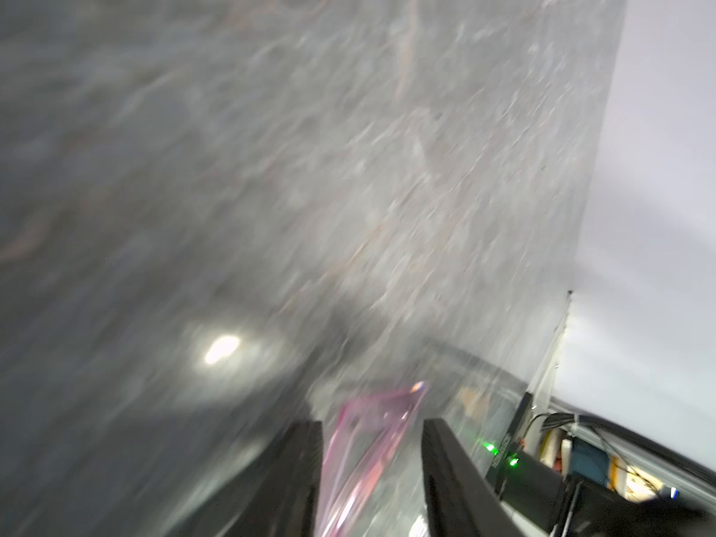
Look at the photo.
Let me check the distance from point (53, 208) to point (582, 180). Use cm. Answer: 42.3
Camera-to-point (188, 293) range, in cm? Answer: 6.2
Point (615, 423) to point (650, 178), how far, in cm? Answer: 46.4
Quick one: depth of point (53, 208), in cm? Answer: 4.5
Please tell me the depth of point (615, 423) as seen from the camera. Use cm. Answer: 57.4
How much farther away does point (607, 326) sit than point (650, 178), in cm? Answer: 13.0
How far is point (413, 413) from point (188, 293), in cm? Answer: 12.8
